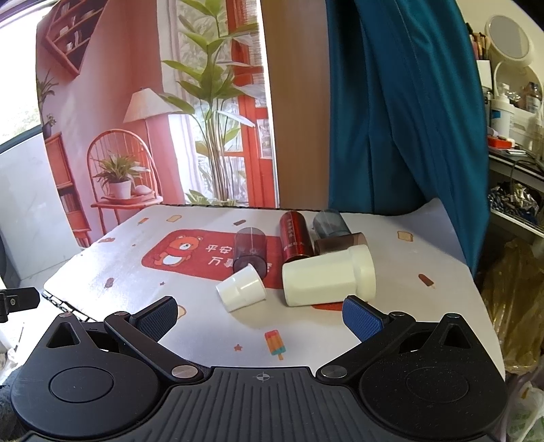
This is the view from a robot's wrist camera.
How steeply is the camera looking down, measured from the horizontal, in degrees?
27

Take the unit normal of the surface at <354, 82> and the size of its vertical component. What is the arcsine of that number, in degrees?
4

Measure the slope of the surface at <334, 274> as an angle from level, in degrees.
44

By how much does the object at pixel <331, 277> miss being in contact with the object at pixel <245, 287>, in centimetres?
3.0

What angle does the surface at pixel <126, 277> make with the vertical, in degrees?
90

